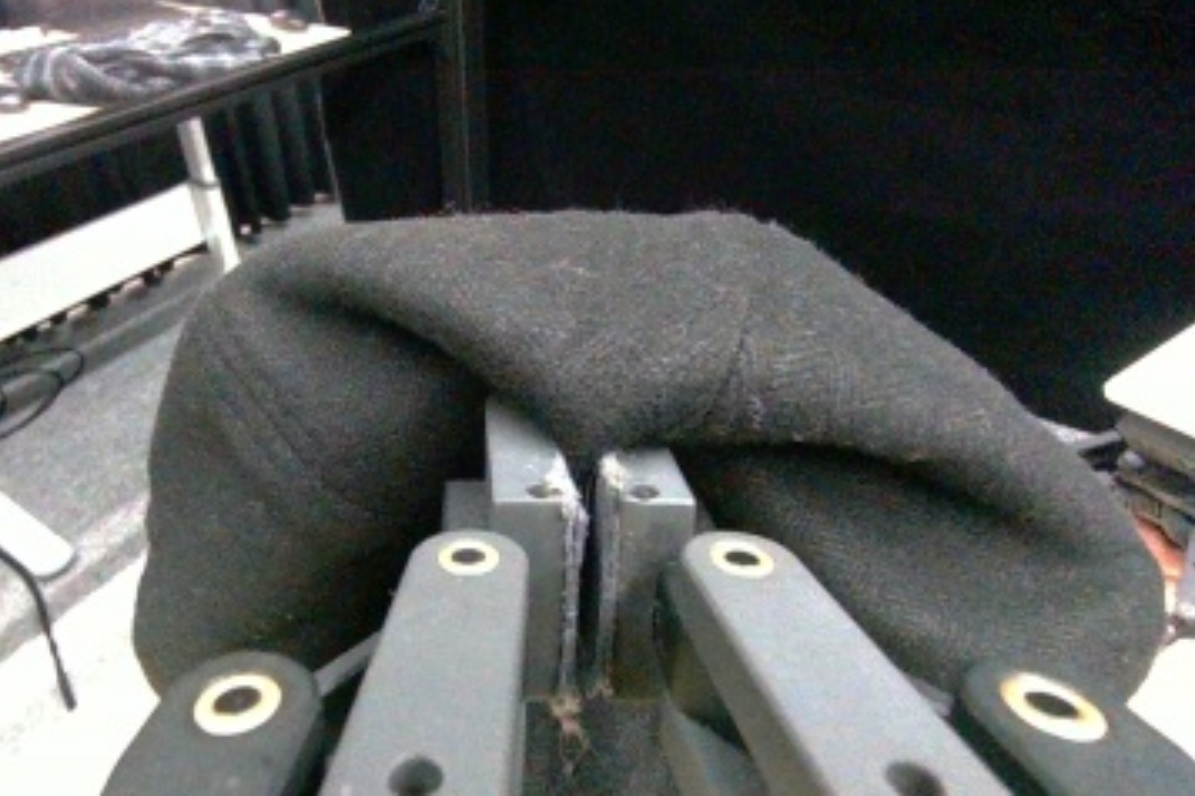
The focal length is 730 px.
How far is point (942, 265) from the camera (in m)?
1.220
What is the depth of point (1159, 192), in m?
0.980
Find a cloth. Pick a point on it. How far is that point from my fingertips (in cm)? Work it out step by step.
Where the fingertips would meet: at (557, 443), depth: about 11.4 cm
Cloth: at (172, 51), depth: about 111.1 cm
Forward = object depth - fingertip depth = 111.1 - 11.4 = 99.7 cm
Right of the fingertips: about -50.7 cm
Down from the fingertips: about -53.7 cm
Straight-line distance = sqrt(forward^2 + right^2 + down^2) = sqrt(99.7^2 + (-50.7)^2 + (-53.7)^2) = 124.1 cm
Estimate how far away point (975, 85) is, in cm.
103.1
